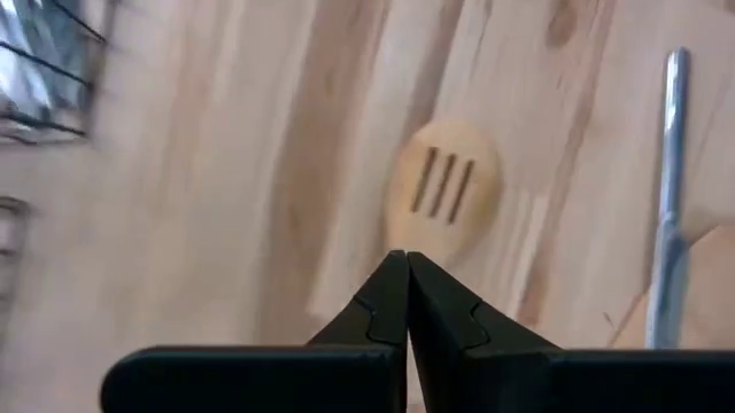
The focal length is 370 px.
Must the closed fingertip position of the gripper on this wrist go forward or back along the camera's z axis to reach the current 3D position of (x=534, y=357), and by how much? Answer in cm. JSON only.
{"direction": "back", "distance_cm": 7.3}

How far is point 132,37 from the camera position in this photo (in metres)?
0.226

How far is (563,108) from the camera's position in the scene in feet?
0.782

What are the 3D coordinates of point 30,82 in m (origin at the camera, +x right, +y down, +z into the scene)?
(-0.205, -0.077, 0.222)

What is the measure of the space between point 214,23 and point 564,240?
0.857 feet

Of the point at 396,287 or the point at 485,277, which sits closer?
the point at 396,287

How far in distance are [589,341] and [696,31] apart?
21.4cm

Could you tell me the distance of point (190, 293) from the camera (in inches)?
9.18

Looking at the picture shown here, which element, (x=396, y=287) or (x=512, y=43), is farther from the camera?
(x=512, y=43)

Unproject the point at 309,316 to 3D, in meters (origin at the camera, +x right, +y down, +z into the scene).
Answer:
(-0.038, 0.068, 0.237)

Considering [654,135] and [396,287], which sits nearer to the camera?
[396,287]

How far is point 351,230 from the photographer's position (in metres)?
0.236

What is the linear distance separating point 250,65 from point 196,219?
101mm

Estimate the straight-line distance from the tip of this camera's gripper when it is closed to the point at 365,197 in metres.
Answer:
0.129

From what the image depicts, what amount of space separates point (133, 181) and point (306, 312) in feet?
0.443

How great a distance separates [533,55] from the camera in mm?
236

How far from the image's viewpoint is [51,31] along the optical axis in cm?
22.0

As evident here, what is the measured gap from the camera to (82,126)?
22.6cm

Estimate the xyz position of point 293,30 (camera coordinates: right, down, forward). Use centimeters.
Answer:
(-4.7, -11.1, 23.0)

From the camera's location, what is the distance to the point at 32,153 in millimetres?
226

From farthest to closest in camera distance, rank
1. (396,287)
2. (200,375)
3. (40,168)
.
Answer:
(40,168) → (396,287) → (200,375)

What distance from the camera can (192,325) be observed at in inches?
9.21

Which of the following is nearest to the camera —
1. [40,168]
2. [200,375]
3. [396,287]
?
[200,375]

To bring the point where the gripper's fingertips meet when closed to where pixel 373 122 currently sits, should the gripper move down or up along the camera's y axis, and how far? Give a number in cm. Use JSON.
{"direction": "up", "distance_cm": 7.4}

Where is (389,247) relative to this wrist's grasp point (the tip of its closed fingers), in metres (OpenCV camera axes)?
(0.002, 0.004, 0.124)

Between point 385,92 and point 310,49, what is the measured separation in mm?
53

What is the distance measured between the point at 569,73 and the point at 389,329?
0.240m
